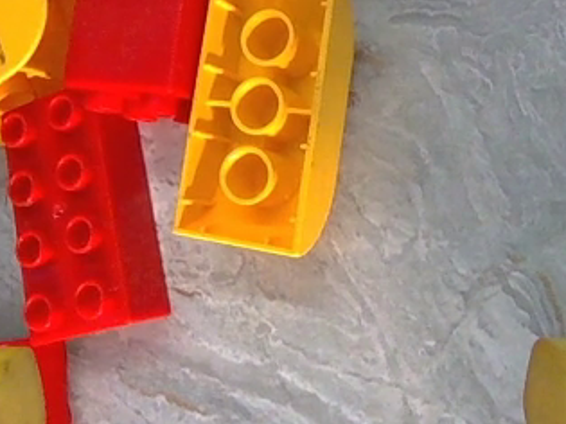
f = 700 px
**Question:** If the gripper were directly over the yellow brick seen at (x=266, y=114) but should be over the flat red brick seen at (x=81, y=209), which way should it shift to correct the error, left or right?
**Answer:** Left

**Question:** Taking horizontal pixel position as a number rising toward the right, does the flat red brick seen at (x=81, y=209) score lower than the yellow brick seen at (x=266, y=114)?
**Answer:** Yes

